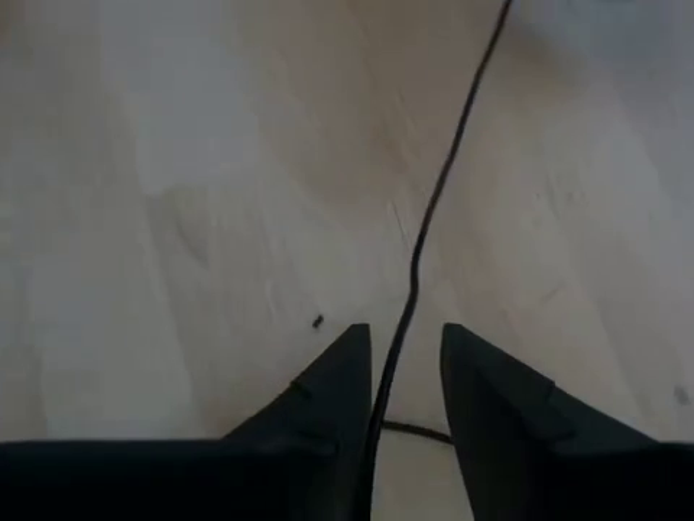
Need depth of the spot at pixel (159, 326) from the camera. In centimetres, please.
14.7 cm

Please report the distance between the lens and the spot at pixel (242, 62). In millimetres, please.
169 mm

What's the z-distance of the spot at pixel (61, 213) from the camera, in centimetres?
15.4 cm

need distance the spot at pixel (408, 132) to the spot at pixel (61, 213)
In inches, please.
4.7 in

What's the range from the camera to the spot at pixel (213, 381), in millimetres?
143 mm

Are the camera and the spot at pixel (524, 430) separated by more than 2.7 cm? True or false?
True

